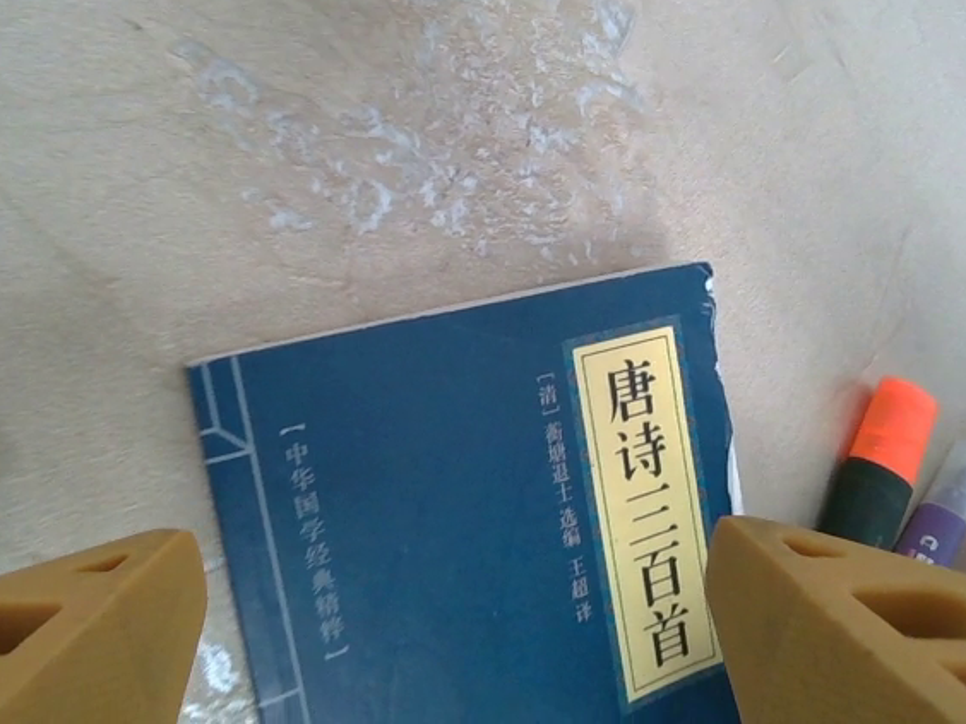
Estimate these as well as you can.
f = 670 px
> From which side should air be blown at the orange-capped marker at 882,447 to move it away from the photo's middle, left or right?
left
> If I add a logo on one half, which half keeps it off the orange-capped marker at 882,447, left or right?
left
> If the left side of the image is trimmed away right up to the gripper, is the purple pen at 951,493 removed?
no
